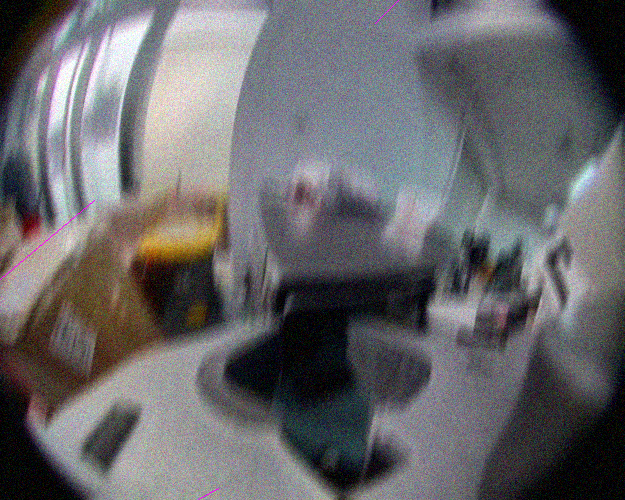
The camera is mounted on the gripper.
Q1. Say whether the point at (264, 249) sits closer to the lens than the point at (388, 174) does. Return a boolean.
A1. true

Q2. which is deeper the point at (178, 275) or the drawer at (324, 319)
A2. the point at (178, 275)

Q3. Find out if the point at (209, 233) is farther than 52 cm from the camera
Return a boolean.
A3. true

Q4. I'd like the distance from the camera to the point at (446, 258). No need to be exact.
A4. approx. 20 cm

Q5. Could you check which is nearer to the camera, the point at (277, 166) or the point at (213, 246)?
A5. the point at (213, 246)

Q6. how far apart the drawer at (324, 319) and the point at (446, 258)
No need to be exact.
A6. approx. 24 cm

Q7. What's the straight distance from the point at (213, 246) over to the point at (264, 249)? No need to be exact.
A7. approx. 66 cm

